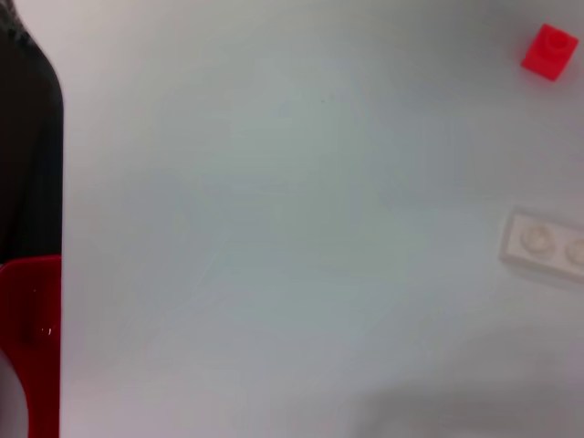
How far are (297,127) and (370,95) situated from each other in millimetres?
33

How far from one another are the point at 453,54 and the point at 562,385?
0.132m

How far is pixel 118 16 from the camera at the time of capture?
0.775 feet

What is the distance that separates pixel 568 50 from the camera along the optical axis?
0.701 ft

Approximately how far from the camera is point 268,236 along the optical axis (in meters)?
0.210

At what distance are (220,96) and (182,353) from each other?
102 mm

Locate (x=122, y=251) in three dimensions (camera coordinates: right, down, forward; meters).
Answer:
(-0.066, 0.011, 0.210)

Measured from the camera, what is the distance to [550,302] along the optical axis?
0.661 feet

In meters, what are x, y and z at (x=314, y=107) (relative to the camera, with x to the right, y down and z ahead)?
(0.007, -0.046, 0.223)

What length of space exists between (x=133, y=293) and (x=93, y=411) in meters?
0.043

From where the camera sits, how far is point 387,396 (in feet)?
0.638

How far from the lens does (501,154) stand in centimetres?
21.6

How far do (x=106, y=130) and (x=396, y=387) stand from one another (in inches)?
5.87

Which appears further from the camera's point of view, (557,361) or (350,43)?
(350,43)

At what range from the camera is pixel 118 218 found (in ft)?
0.701

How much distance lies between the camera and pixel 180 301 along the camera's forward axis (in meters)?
0.205

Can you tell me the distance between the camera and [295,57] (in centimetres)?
22.9

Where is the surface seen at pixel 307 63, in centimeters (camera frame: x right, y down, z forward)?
(0.4, -6.5, 22.8)

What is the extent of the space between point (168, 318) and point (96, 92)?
0.321 ft
